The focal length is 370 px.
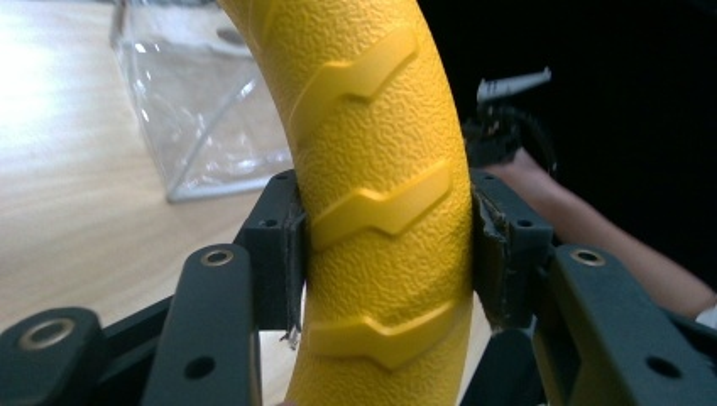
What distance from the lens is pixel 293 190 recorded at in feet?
0.31

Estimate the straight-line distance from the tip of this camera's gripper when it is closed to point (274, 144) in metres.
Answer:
0.32

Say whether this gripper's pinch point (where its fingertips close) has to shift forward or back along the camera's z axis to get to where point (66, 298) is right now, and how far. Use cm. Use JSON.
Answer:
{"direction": "forward", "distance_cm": 11.6}

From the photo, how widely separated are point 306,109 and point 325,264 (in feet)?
0.12

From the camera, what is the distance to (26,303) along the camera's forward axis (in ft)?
0.70

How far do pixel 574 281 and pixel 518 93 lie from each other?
460 millimetres

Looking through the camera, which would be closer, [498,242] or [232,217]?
[498,242]

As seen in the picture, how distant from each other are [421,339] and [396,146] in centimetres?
4.3

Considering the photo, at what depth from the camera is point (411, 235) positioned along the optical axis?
8.1 cm

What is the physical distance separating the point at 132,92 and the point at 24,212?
0.566ft

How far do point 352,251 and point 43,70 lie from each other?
1.352ft

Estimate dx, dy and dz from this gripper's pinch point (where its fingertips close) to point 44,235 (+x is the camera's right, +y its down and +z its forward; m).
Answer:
(-0.213, 0.026, 0.134)

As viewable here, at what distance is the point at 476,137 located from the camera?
0.47 m

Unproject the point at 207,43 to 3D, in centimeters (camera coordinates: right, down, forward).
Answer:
(-20.6, -21.7, 49.5)

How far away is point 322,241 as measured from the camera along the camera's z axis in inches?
3.36

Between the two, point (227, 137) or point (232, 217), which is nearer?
point (232, 217)

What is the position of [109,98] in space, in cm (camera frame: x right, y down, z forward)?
(-24.0, -10.0, 35.0)

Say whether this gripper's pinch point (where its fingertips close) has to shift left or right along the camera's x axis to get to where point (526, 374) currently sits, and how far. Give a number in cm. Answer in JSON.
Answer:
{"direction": "right", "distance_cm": 15.4}

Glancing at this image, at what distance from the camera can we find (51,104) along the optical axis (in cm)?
31.7

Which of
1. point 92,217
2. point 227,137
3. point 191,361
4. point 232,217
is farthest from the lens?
point 227,137

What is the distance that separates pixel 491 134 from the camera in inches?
18.00

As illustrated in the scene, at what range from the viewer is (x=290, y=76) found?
0.08 m

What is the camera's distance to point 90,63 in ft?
1.22

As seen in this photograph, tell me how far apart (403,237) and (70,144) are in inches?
13.11

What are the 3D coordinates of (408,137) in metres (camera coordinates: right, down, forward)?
(0.011, -0.014, 0.079)

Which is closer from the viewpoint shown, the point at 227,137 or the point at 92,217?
the point at 92,217

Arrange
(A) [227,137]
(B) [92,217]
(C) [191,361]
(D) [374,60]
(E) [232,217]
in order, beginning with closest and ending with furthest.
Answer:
(C) [191,361]
(D) [374,60]
(B) [92,217]
(E) [232,217]
(A) [227,137]
